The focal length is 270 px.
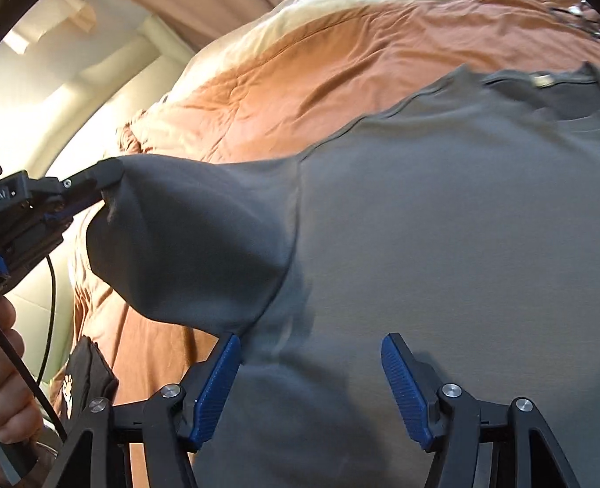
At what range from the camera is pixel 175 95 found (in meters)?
0.673

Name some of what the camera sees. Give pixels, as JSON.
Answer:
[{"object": "raised sleeve", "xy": [200, 244]}]

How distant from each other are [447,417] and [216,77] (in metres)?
0.752

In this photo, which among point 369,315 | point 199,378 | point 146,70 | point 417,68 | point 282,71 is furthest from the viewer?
point 146,70

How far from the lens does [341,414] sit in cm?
11.8

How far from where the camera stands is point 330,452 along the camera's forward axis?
0.359 feet

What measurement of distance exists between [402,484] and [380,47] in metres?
0.388

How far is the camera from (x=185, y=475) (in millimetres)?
39

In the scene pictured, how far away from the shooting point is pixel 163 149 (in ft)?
2.124

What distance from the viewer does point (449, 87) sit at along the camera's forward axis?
0.530 feet

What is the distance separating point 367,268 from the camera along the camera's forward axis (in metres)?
0.149

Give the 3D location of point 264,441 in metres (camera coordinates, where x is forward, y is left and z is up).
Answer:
(0.130, 0.022, -0.111)

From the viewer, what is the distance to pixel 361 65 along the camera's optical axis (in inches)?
10.27

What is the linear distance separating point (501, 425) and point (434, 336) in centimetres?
6.0

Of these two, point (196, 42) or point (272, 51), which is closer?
point (272, 51)

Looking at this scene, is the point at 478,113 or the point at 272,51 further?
the point at 272,51

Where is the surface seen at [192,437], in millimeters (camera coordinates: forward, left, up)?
(54, 27, -47)

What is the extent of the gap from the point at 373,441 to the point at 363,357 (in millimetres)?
42
